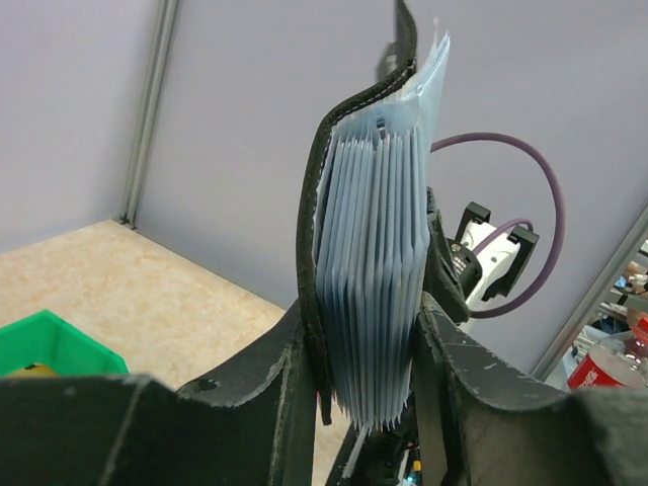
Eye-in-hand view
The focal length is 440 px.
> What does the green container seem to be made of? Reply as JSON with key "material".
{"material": "plastic"}
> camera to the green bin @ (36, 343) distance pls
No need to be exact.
65 centimetres
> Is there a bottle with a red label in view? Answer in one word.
Yes
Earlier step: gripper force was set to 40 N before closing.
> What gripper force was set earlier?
40 N
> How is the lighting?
The scene is evenly and brightly lit.
